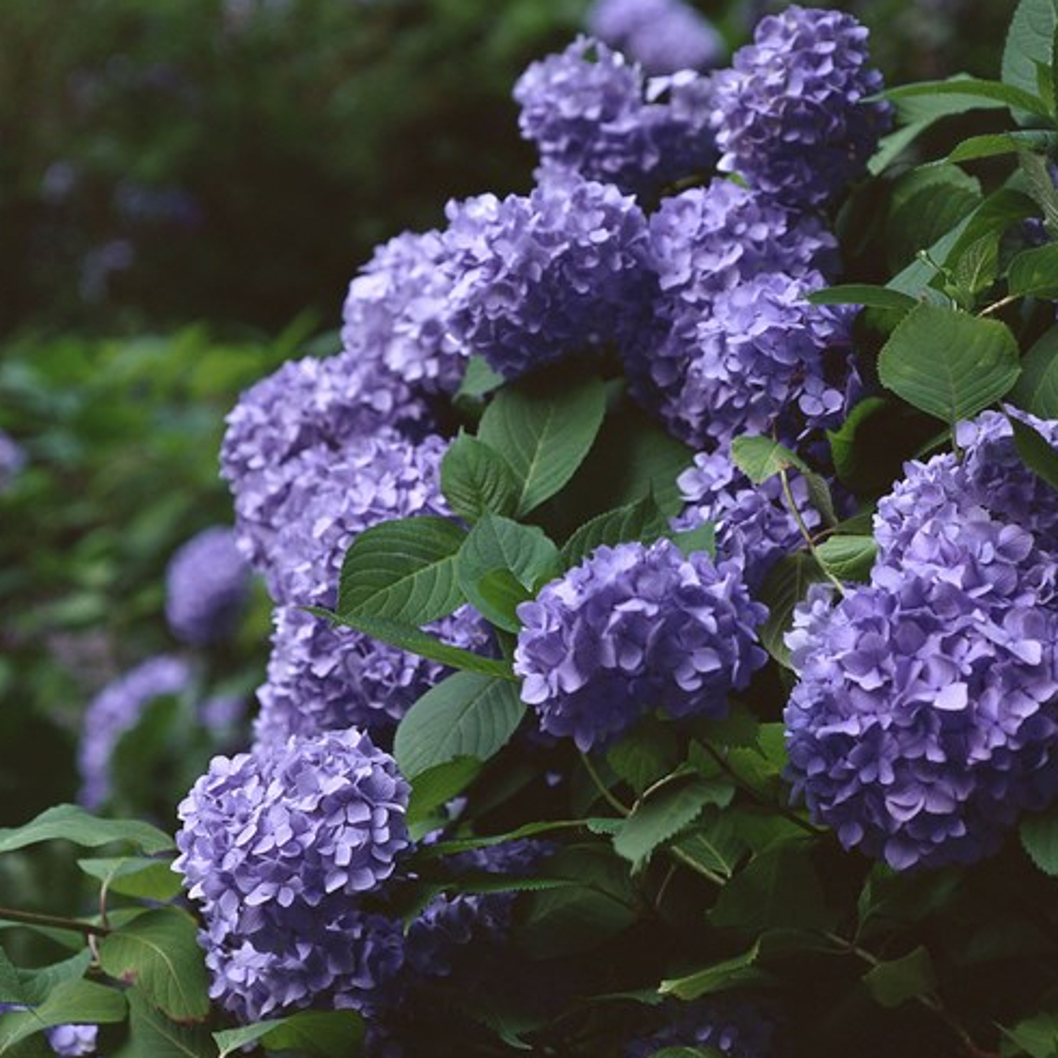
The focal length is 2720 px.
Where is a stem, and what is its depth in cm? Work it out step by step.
Pixel: (806, 530)
Endpoints: (780, 471), (841, 594)
Size in the image = sqrt((841 - 780)^2 + (594 - 471)^2) = 137 px
True size: about 8.8 cm
Depth = focal length * true size / size in the image = 2720 * 8.8 / 137 = 174.7 cm
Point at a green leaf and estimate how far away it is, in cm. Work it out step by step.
Pixel: (417, 642)
Endpoints: (303, 607), (514, 676)
Size in the image = sqrt((514 - 303)^2 + (676 - 607)^2) = 222 px
True size: about 13.9 cm
Depth = focal length * true size / size in the image = 2720 * 13.9 / 222 = 170.3 cm
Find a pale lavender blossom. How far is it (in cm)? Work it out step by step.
Pixel: (635, 642)
Endpoints: (519, 674), (761, 605)
Size in the image = sqrt((761 - 519)^2 + (674 - 605)^2) = 252 px
True size: about 14.7 cm
Depth = focal length * true size / size in the image = 2720 * 14.7 / 252 = 158.7 cm
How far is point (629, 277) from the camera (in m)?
1.923
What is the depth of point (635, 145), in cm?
215.5
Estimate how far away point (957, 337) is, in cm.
167.2
